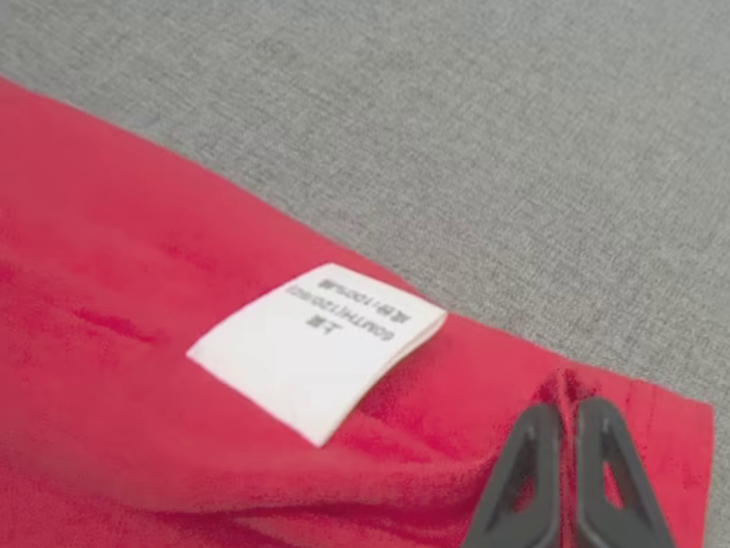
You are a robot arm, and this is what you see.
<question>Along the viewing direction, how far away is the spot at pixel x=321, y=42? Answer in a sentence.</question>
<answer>The estimated depth of the spot at pixel x=321, y=42 from the camera is 8.4 inches.</answer>
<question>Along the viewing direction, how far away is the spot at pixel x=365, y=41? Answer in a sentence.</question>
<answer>The estimated depth of the spot at pixel x=365, y=41 from the camera is 8.5 inches.</answer>
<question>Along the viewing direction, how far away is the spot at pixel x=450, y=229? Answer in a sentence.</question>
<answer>The estimated depth of the spot at pixel x=450, y=229 from the camera is 6.9 inches.</answer>
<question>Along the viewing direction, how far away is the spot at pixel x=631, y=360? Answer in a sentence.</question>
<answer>The estimated depth of the spot at pixel x=631, y=360 from the camera is 6.0 inches.</answer>
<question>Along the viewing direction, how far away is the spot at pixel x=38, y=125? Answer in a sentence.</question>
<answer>The estimated depth of the spot at pixel x=38, y=125 from the camera is 6.5 inches.</answer>
